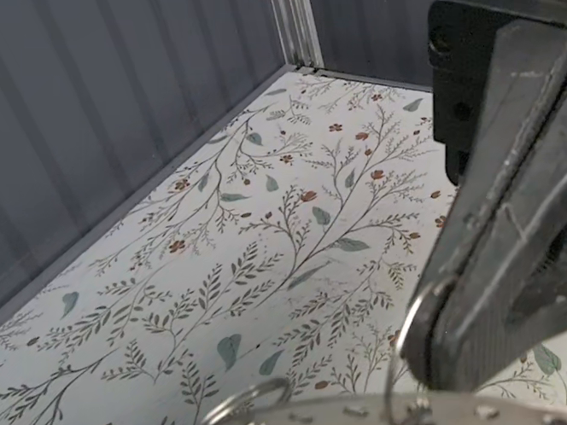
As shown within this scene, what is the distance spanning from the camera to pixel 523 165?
106 millimetres

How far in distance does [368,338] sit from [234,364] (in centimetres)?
10.4

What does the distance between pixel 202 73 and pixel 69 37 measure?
6.77 inches

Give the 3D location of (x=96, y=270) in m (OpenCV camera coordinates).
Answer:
(-0.156, 0.045, 0.634)

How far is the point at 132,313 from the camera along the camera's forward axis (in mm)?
583

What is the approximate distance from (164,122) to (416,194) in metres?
0.32

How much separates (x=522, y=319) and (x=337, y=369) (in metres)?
0.38

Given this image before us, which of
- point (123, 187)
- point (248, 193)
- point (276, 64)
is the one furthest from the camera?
point (276, 64)

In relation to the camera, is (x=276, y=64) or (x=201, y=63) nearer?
(x=201, y=63)

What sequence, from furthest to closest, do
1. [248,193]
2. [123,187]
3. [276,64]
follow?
1. [276,64]
2. [123,187]
3. [248,193]

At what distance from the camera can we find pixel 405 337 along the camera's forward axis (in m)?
0.10

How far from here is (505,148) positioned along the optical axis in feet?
0.36

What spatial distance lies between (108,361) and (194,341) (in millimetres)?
64

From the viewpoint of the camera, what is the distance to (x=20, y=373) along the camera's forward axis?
56.8 centimetres

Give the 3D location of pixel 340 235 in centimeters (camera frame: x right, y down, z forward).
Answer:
(5.8, 2.0, 58.0)

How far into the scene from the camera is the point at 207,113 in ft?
2.64

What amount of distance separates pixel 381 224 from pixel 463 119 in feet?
1.34

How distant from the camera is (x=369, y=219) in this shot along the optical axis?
0.58m

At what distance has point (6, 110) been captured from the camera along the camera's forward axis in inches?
24.34

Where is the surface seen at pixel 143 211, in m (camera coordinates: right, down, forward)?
(-0.131, -0.006, 0.686)

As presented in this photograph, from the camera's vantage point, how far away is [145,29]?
0.70 metres

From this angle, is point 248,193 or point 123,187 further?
point 123,187
